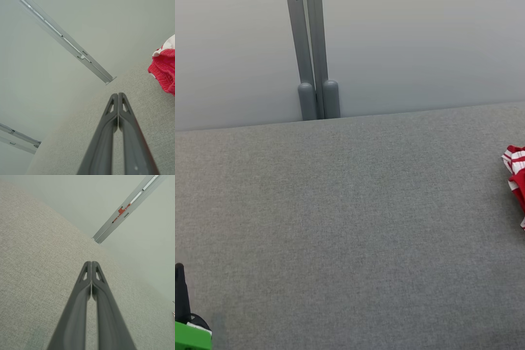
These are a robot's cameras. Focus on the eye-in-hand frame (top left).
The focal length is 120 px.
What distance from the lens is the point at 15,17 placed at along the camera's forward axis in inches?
28.97

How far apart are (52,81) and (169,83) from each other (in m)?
0.86

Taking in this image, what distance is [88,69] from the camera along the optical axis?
2.720 ft

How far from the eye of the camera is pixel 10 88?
102.6 centimetres

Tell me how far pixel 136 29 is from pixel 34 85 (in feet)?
2.65

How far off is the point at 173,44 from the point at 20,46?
0.87m

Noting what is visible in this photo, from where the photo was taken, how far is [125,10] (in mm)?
598

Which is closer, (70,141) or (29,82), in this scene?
(70,141)

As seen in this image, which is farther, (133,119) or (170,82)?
(170,82)

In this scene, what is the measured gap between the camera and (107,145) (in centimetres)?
6.3

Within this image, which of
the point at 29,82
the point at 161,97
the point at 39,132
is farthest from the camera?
the point at 39,132

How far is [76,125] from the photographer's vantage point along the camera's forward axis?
456 mm

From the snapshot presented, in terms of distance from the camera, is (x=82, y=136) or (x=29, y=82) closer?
(x=82, y=136)

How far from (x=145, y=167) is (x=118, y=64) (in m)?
0.77

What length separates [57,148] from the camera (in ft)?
1.51

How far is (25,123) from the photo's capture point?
1.23 meters

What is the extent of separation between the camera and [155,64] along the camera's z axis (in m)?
0.19

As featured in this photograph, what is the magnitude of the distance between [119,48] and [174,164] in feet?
2.20

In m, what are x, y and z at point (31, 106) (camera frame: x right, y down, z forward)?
(-0.450, 0.156, 1.099)

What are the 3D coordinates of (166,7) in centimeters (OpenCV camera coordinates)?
(40.6, -42.0, 54.3)

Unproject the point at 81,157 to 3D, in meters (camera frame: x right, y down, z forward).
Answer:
(-0.016, 0.177, 0.313)

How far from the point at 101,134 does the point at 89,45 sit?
2.387ft

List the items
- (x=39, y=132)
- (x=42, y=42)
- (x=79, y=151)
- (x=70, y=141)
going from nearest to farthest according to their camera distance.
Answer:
(x=79, y=151) → (x=70, y=141) → (x=42, y=42) → (x=39, y=132)
